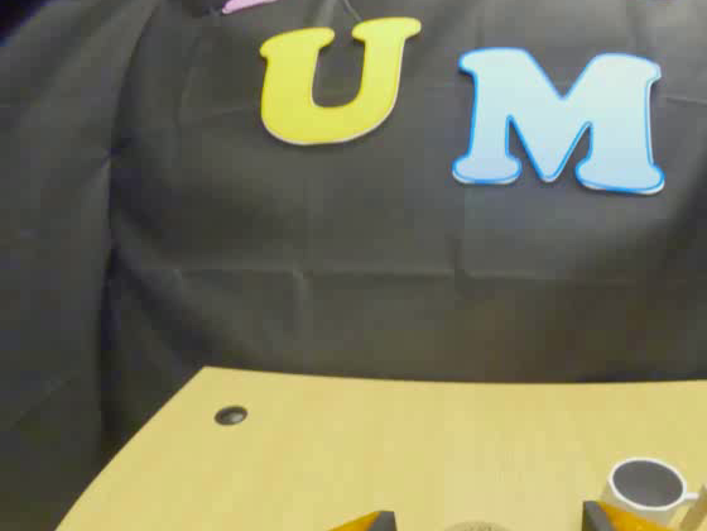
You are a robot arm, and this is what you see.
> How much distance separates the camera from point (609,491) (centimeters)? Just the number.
23.6
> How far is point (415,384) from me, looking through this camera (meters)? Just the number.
0.643
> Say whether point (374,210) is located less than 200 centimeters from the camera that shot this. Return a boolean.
true
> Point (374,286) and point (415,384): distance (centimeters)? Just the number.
23.2
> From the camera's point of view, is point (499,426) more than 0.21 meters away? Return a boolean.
true
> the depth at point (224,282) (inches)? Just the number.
34.6
